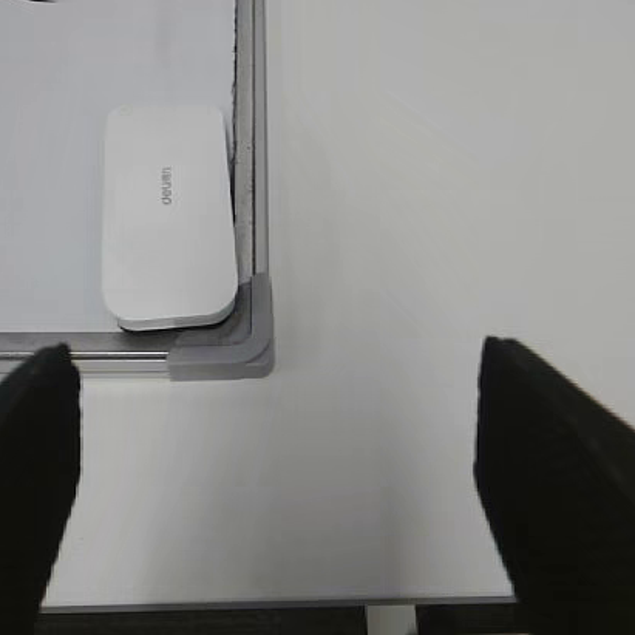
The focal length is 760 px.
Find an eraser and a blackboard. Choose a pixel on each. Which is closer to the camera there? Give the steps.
Eraser: at (167, 215), depth ≈ 37.7 cm
Blackboard: at (251, 47), depth ≈ 46.1 cm
Depths: 37.7 < 46.1
Closer to the camera: eraser
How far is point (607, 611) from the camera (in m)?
0.081
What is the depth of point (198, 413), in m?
0.335
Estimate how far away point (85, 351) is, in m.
0.338
